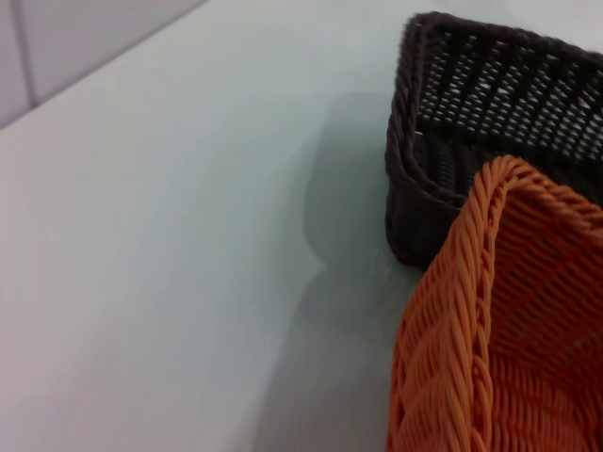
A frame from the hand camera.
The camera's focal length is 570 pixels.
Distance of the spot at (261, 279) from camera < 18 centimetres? No
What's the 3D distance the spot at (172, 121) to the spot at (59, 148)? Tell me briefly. Around 8.5 centimetres, point to point.
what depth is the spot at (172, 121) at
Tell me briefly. Approximately 44.7 centimetres.
